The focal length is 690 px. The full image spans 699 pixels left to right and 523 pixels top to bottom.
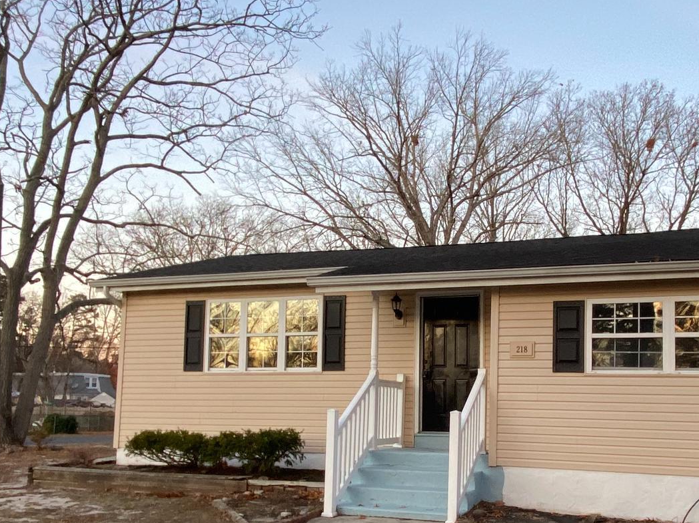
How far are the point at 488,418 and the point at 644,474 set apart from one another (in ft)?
6.39

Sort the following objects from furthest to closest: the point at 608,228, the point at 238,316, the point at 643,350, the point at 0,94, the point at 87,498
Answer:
1. the point at 608,228
2. the point at 0,94
3. the point at 238,316
4. the point at 87,498
5. the point at 643,350

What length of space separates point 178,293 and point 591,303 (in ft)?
21.5

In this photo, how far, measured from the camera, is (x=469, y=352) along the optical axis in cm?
957

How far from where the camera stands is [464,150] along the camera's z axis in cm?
2611

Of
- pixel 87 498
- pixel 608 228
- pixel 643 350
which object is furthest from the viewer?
pixel 608 228

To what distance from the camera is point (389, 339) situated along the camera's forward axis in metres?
9.84

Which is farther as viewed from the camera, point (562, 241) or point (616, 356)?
point (562, 241)

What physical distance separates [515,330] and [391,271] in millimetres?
1909

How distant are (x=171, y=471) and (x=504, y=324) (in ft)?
17.8

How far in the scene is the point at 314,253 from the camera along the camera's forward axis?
12682 mm

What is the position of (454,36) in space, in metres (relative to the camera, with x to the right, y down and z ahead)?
(3.93, -8.03, 25.95)

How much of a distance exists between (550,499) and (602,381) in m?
1.55

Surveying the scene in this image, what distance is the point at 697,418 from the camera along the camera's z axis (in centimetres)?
722

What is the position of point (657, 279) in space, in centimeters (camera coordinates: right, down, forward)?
(357, 20, 766)

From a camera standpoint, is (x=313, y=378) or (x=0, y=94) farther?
(x=0, y=94)

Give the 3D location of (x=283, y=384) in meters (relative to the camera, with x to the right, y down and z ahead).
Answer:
(-0.96, 1.88, 10.44)

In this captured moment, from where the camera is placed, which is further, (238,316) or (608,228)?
(608,228)

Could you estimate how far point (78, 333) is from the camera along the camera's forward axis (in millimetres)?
42988

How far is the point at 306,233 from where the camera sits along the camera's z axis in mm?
27020

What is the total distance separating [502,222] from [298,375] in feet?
56.4

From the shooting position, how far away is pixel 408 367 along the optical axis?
9.69m

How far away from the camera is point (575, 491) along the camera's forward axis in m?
7.65
